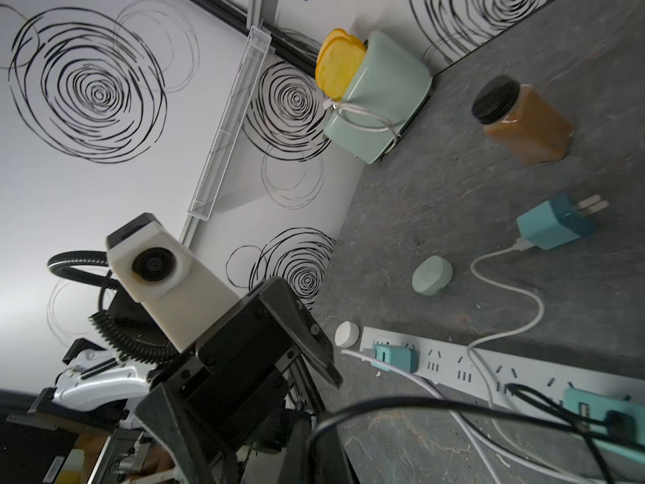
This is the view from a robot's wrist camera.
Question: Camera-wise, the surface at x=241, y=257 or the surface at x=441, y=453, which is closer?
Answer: the surface at x=441, y=453

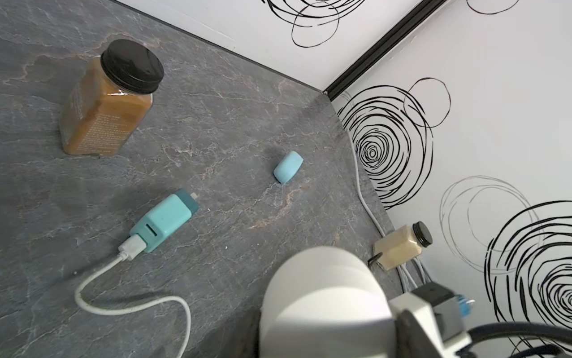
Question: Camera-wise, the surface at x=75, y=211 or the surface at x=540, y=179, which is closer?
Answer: the surface at x=75, y=211

